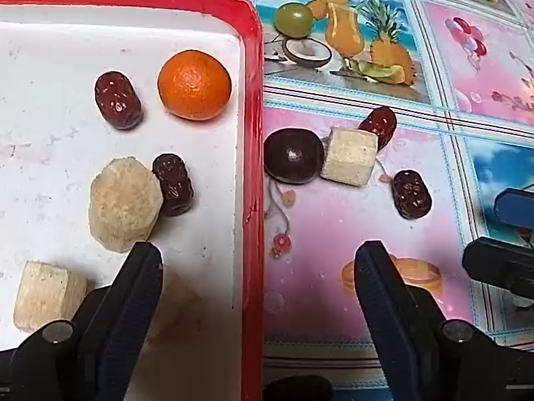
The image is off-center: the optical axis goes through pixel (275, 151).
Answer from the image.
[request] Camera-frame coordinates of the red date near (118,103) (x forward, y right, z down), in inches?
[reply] [7.6, -2.6, -0.7]
